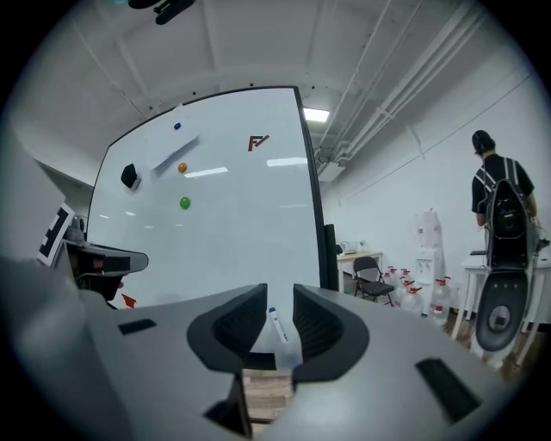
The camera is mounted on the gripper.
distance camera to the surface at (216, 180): 319 millimeters
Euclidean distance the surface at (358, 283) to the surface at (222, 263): 2214 millimeters
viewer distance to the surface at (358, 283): 1746 millimeters
